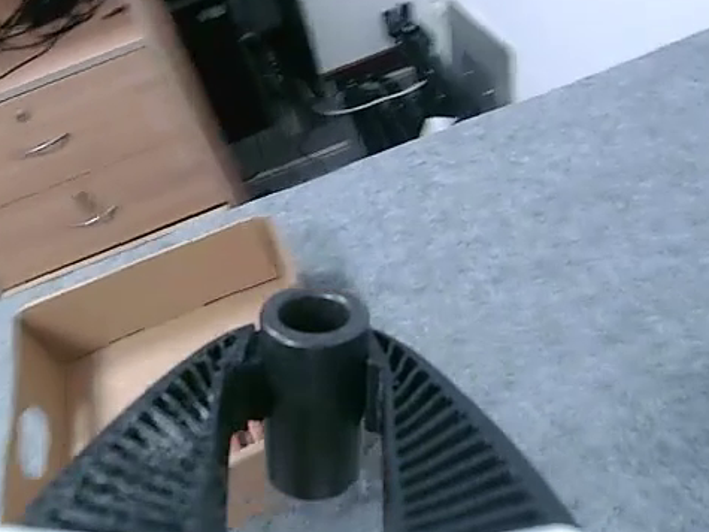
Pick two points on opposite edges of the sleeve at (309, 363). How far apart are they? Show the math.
Real size ≈ 4.2 cm
Endpoints: (298, 497), (316, 290)
Size in the image = √((316 − 298)² + (497 − 290)²) = 208 px
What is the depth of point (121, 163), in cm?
121.8
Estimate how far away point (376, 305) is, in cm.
48.4
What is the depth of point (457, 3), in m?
1.20
